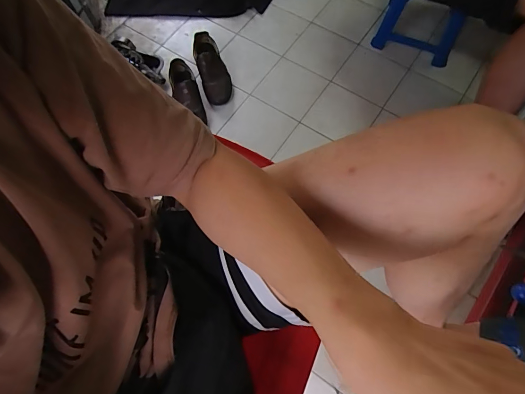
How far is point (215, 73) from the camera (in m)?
1.123
